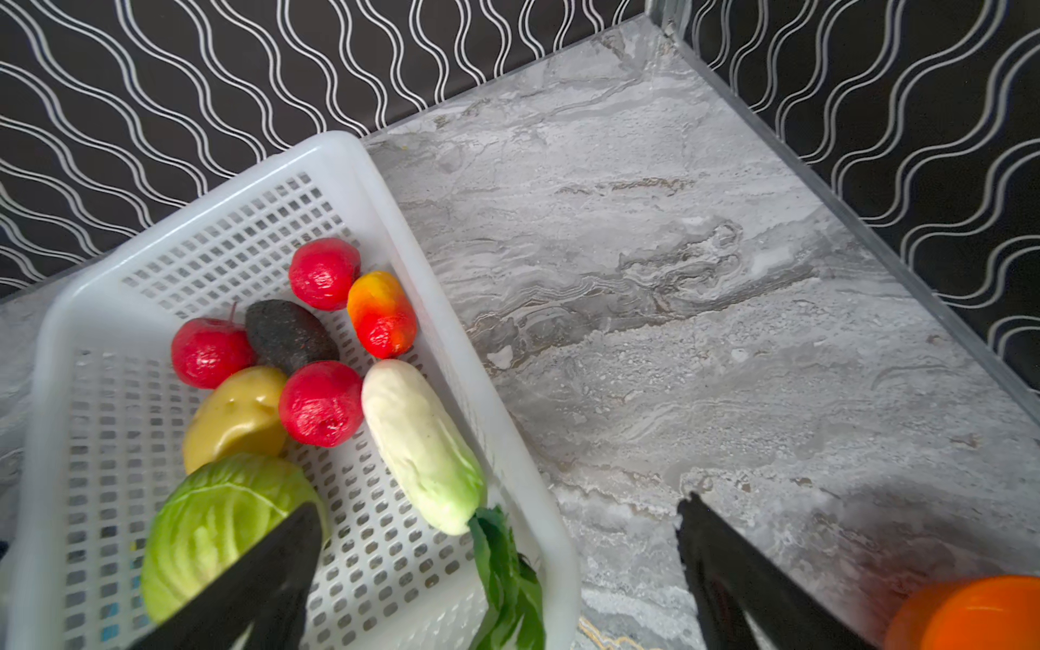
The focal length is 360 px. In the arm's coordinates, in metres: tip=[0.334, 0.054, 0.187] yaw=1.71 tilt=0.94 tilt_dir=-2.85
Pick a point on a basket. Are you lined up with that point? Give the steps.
Basket: at (395, 592)
Where the gripper would land if lowered straight down: (531, 515)
Gap right in the picture ≈ -0.106 m
Gap up in the picture ≈ -0.045 m
Picture right, in the arm's axes = (cos(yaw), sin(yaw)) = (cos(1.71), sin(1.71)) = (-0.139, 0.990)
Picture up, in the arm's axes = (-sin(yaw), cos(yaw)) = (-0.990, -0.139)
Move = gap right × picture right + gap up × picture up = -0.106 × (-0.139, 0.990) + (-0.045) × (-0.990, -0.139) = (0.059, -0.099) m
New position = tip + move = (0.334, 0.054) + (0.059, -0.099) = (0.393, -0.045) m
Distance to move = √(0.059² + (-0.099)²) = 0.115 m
Lined up (within 0.02 m)? 0.115 ≥ 0.02, so no
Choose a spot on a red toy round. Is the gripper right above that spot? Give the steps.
Red toy round: at (326, 260)
Where the gripper would land if lowered straight down: (531, 515)
Gap right in the picture ≈ -0.167 m
Gap up in the picture ≈ 0.175 m
Picture right, in the arm's axes = (cos(yaw), sin(yaw)) = (cos(1.71), sin(1.71)) = (-0.139, 0.990)
Picture up, in the arm's axes = (-sin(yaw), cos(yaw)) = (-0.990, -0.139)
Move = gap right × picture right + gap up × picture up = -0.167 × (-0.139, 0.990) + 0.175 × (-0.990, -0.139) = (-0.150, -0.190) m
New position = tip + move = (0.334, 0.054) + (-0.150, -0.190) = (0.184, -0.136) m
Distance to move = √((-0.150)² + (-0.190)²) = 0.242 m
Lined up (within 0.02 m)? 0.242 ≥ 0.02, so no
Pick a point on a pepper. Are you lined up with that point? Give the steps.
Pepper: at (236, 423)
Where the gripper would land if lowered straight down: (531, 515)
Gap right in the picture ≈ -0.215 m
Gap up in the picture ≈ 0.054 m
Picture right, in the arm's axes = (cos(yaw), sin(yaw)) = (cos(1.71), sin(1.71)) = (-0.139, 0.990)
Picture up, in the arm's axes = (-sin(yaw), cos(yaw)) = (-0.990, -0.139)
Move = gap right × picture right + gap up × picture up = -0.215 × (-0.139, 0.990) + 0.054 × (-0.990, -0.139) = (-0.024, -0.220) m
New position = tip + move = (0.334, 0.054) + (-0.024, -0.220) = (0.310, -0.166) m
Distance to move = √((-0.024)² + (-0.220)²) = 0.221 m
Lined up (within 0.02 m)? 0.221 ≥ 0.02, so no
